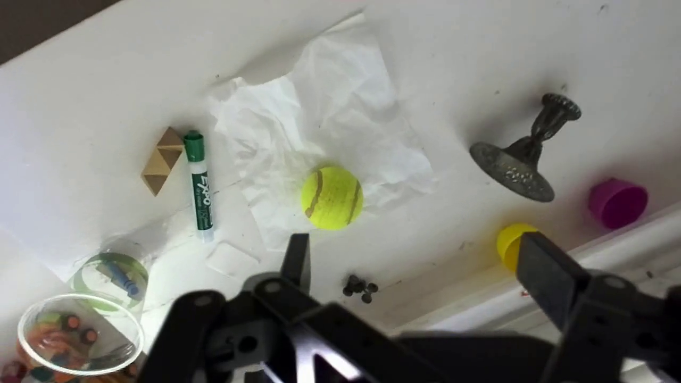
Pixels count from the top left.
Suppose the image were accidentally flipped left-to-right. On which side of centre would the yellow bowl at (512,241) then be, left or right?
A) right B) left
Answer: B
Suppose the tennis ball gets packed so it sits right over the brown block at (163,160). In the photo, does the tennis ball move left or right?
A) left B) right
Answer: A
To drag the tennis ball away from the brown block at (163,160), should I pull it rightward in the picture?
A) no B) yes
Answer: B
One statement says the yellow bowl at (512,241) is right of the image centre; another says it is left. Which should be rejected, the first or the second?
A) the second B) the first
Answer: A
